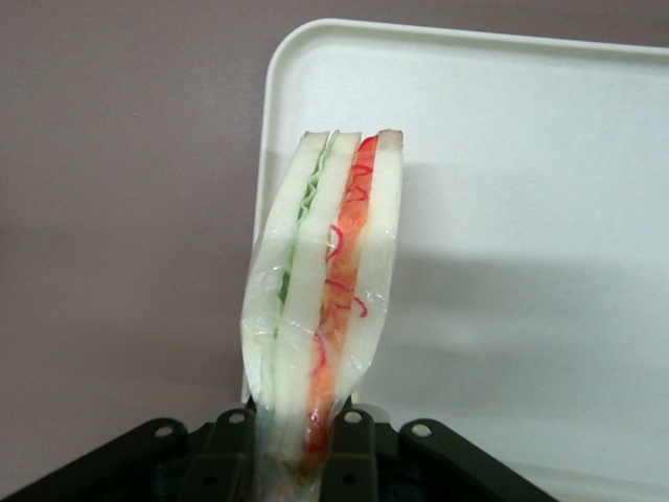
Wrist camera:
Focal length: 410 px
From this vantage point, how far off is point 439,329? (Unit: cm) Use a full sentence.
From where the picture was taken, point 439,329 is about 24.6 centimetres away.
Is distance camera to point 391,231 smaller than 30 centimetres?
Yes
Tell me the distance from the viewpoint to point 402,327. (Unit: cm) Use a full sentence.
The distance from the camera to point 402,327 is 24.8 centimetres.
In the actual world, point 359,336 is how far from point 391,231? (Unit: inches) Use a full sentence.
The real-world distance between point 359,336 and point 391,231 is approximately 1.5 inches.
